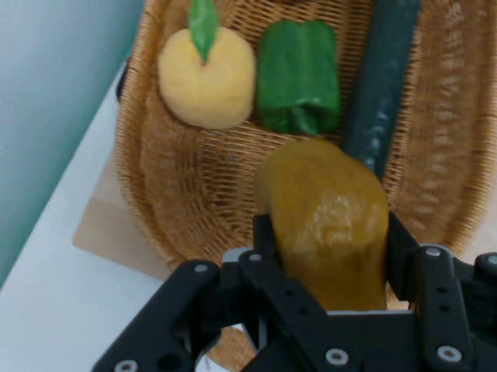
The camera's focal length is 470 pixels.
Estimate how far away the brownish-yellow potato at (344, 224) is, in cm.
17.2
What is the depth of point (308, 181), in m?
0.18
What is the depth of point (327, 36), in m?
0.36
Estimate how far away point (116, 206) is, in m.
0.41
